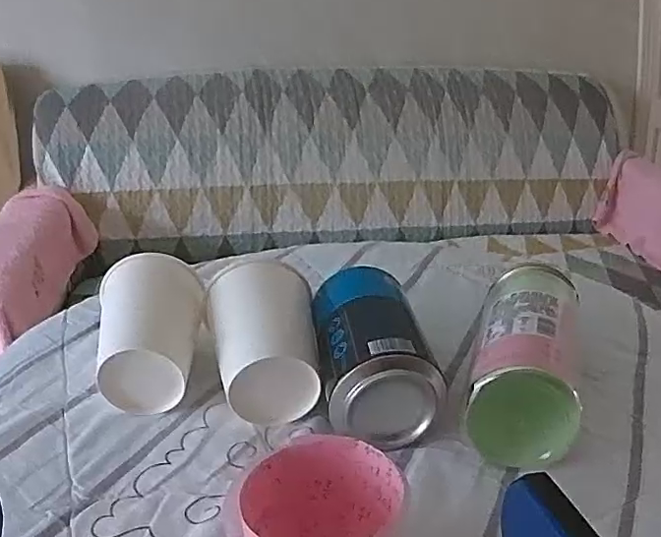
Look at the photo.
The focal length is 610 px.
The additional distance from the camera to the surface at (479, 48), beyond the surface at (6, 313), is 80 centimetres.
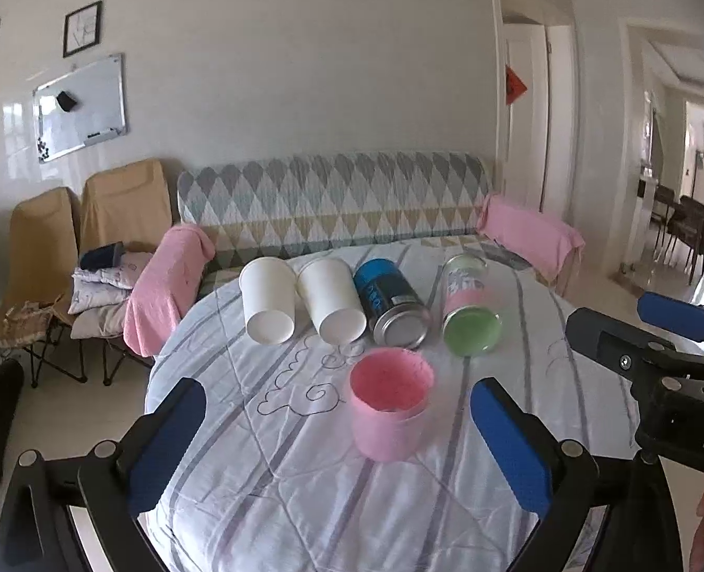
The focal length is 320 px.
The additional distance from the camera to the surface at (440, 230), beyond the surface at (185, 346), is 122 centimetres.
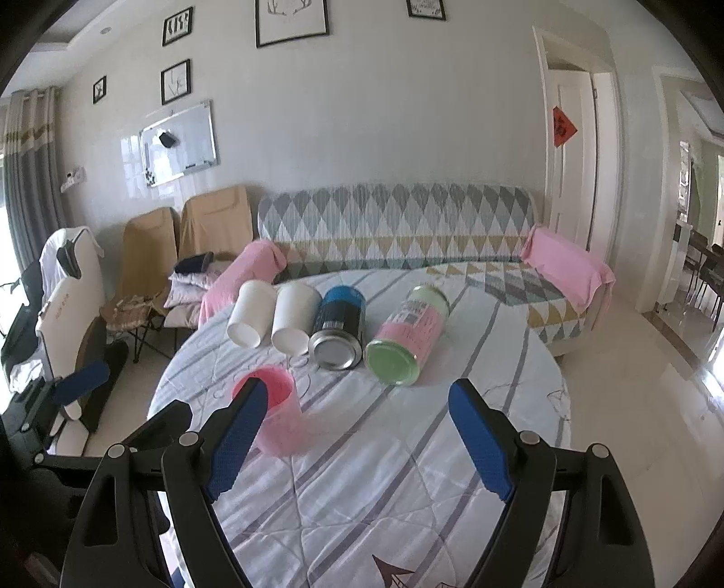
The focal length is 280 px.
The additional distance from the camera to the surface at (289, 278), beyond the surface at (398, 373), is 114 centimetres.
